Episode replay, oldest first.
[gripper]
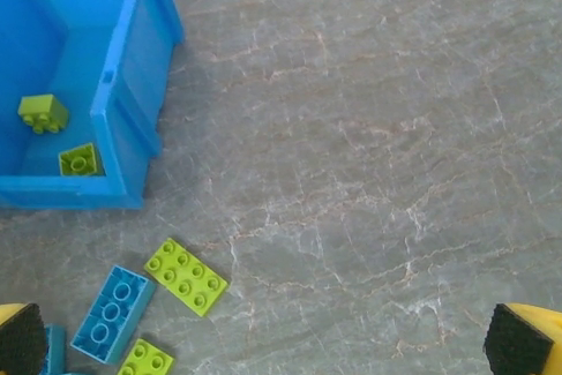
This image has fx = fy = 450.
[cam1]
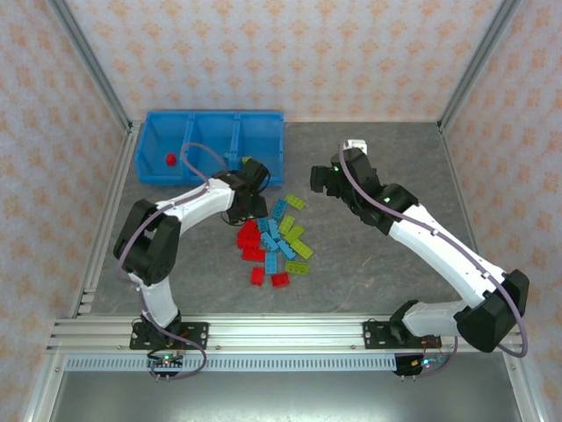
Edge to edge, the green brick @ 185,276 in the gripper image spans 3 centimeters.
